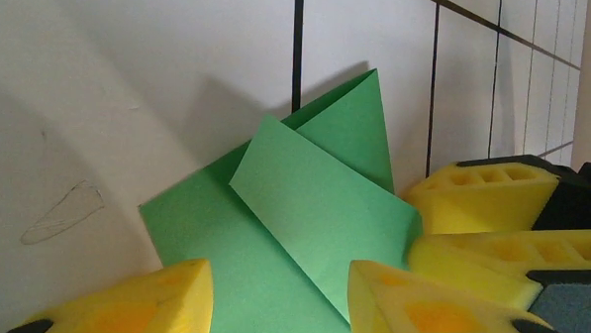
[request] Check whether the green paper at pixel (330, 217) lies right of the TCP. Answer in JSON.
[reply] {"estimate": true}
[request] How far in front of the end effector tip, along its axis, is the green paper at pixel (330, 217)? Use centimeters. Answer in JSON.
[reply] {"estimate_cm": 2.7}
